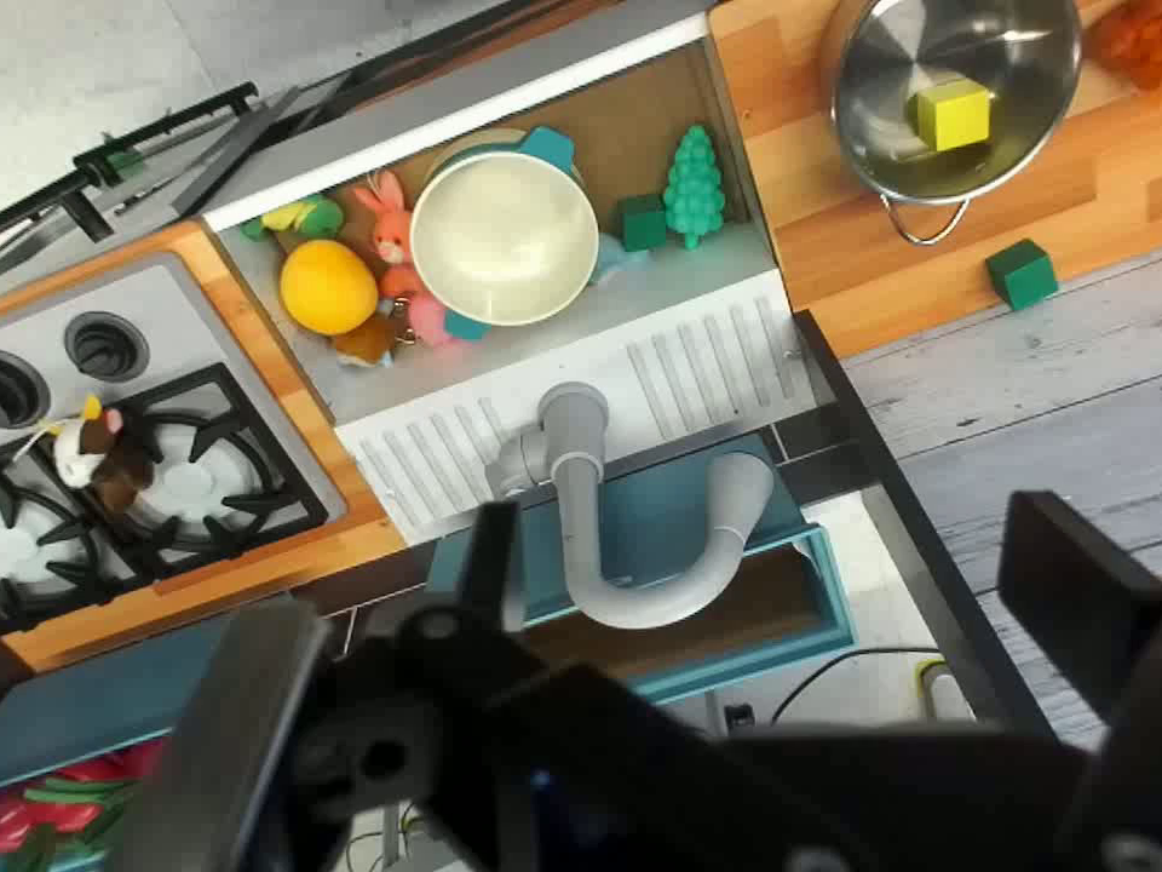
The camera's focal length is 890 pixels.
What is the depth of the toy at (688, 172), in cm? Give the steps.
True size ≈ 7.1 cm
Endpoints: (682, 137), (700, 238)
Size in pixels = √((700 - 682)² + (238 - 137)²) = 103 px
Distance from the camera = focal length · true size / size in pixels = 890 · 7.1 / 103 = 61.3 cm
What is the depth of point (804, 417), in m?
0.65
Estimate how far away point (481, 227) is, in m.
0.62
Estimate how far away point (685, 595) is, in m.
0.49
